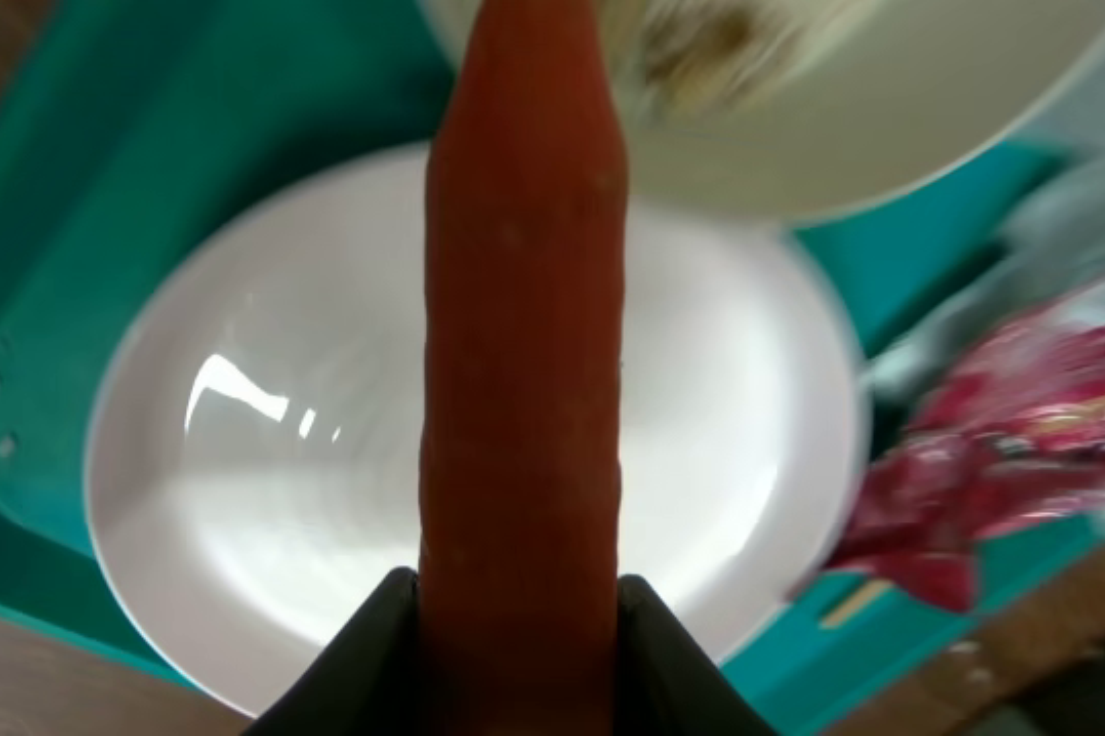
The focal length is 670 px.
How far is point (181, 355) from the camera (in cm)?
14.8
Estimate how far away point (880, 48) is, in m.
0.12
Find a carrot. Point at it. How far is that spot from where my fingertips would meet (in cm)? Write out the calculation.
Where the fingertips would meet: at (511, 604), depth ≈ 9.5 cm
Carrot: at (529, 162), depth ≈ 6.8 cm
Forward = object depth - fingertip depth = 6.8 - 9.5 = -2.7 cm
Right of the fingertips ≈ 0.2 cm
Down from the fingertips ≈ -5.5 cm
Straight-line distance = √(forward² + right² + down²) = √((-2.7)² + 0.2² + (-5.5)²) = 6.1 cm
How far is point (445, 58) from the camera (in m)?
0.13
